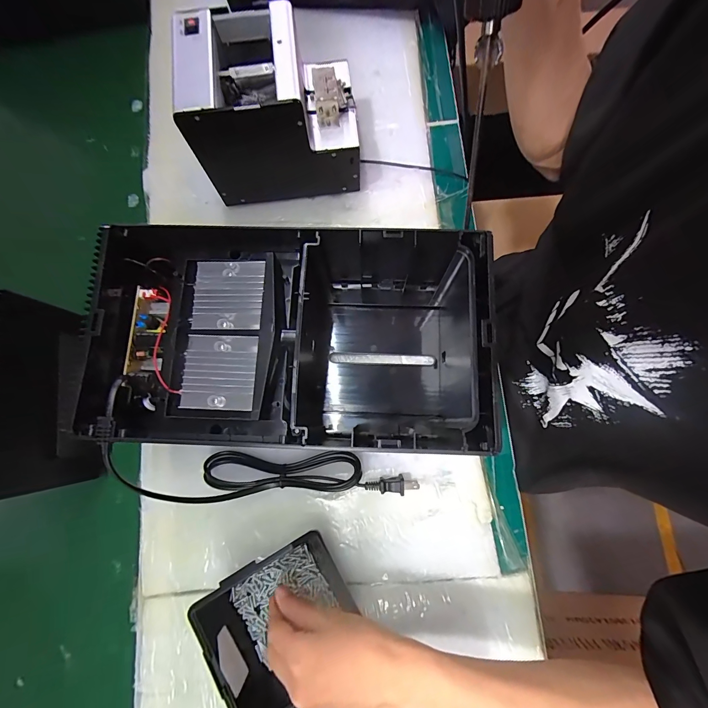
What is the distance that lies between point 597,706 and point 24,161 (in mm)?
1273

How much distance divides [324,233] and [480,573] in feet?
1.274

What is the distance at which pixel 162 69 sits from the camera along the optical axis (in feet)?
1.613

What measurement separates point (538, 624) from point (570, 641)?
61.7 cm

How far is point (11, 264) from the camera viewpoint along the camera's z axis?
988 mm

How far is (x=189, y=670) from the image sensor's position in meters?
0.362

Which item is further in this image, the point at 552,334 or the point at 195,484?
the point at 195,484

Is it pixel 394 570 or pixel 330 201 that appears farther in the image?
pixel 330 201

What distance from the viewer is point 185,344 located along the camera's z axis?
13.01 inches

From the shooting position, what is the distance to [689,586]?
262mm

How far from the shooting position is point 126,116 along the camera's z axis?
29.16 inches

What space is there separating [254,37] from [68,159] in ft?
2.423

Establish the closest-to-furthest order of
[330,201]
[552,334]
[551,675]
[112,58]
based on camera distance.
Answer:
[551,675], [552,334], [330,201], [112,58]

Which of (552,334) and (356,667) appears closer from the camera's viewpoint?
(356,667)

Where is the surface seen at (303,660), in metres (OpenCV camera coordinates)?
(-0.039, 0.232, 0.261)

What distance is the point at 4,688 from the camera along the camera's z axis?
482mm

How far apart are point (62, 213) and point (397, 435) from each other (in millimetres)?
1120

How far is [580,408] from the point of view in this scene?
312 millimetres

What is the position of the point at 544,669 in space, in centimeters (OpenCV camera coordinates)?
(14.7, 24.3, 26.5)

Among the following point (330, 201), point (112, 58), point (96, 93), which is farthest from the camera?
point (96, 93)

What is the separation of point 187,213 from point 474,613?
0.594m

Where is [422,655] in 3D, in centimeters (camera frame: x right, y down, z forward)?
(5.2, 23.1, 26.4)

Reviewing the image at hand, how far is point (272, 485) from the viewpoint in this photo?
37.8 cm
